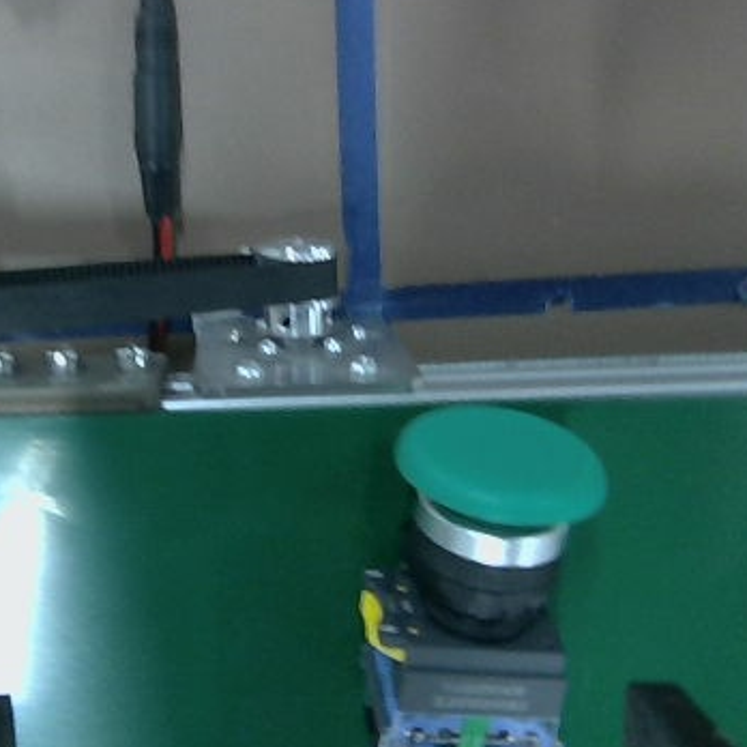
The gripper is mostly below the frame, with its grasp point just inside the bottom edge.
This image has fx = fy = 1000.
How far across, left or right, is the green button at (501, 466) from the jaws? 4.1 centimeters to the right.
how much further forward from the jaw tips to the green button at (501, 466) ~4.4 centimeters.
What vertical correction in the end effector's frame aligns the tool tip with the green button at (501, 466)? 3.0 centimeters up.
